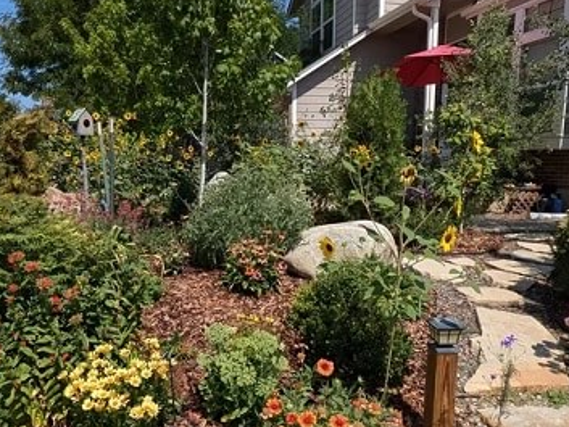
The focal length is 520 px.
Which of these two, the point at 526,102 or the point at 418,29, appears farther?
the point at 418,29

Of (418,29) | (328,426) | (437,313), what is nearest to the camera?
(328,426)

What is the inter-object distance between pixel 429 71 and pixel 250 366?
23.6ft

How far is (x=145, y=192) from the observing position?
669cm

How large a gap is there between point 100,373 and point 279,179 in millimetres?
3679

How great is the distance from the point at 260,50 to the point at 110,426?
433 centimetres

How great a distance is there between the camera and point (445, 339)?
265cm

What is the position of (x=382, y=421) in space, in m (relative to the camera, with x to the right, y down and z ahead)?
(0.51, 1.11, 2.78)

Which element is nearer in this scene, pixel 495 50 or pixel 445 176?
pixel 445 176

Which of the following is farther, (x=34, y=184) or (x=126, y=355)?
(x=34, y=184)

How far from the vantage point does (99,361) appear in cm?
250

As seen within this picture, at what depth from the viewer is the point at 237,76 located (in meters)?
5.65

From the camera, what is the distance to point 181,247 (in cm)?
501

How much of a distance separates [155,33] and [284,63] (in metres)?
1.44

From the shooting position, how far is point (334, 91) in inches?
496

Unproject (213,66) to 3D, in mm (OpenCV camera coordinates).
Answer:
(-797, -1570, 5722)

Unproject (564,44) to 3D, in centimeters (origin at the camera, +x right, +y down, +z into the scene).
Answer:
(372, -225, 751)

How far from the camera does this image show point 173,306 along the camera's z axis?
3854 millimetres

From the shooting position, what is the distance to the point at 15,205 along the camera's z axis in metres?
3.30

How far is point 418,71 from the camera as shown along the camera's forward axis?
28.9 feet

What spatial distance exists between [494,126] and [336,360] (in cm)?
476

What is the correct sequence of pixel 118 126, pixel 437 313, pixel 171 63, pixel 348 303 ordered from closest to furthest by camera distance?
pixel 348 303, pixel 437 313, pixel 171 63, pixel 118 126

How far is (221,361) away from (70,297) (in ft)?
2.88
